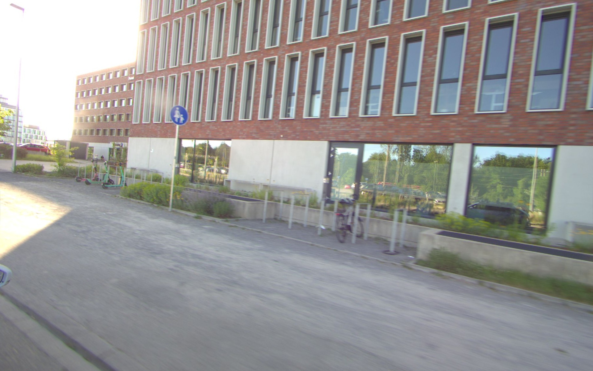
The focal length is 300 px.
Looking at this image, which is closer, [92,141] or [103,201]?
[103,201]

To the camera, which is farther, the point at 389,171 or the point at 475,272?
the point at 389,171

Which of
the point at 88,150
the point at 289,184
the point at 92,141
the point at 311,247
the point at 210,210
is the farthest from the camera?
the point at 92,141

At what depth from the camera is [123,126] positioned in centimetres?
6317

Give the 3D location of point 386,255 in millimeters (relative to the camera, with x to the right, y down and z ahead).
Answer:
(1972, 1319, 6788)

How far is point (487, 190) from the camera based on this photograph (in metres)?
9.95

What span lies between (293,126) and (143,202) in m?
7.05

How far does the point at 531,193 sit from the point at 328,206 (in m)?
6.50

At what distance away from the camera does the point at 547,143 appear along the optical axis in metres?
8.93

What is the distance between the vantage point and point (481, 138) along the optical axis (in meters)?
9.87

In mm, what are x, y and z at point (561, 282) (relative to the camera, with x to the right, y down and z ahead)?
(4481, 1447, 5172)

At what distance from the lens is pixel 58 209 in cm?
777

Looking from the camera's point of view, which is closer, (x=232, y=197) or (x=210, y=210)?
(x=210, y=210)

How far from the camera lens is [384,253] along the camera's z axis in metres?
7.01

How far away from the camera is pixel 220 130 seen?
1687 cm

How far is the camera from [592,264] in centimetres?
513

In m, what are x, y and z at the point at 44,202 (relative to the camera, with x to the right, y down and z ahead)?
(-7.19, 0.23, 8.63)

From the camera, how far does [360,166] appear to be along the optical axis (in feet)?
40.6

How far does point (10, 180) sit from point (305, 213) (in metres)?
12.4

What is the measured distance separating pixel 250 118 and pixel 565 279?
13898 millimetres

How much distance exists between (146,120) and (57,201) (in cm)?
1373

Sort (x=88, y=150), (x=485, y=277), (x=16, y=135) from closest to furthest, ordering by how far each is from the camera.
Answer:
(x=485, y=277) → (x=16, y=135) → (x=88, y=150)

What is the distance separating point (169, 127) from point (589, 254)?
20232 mm
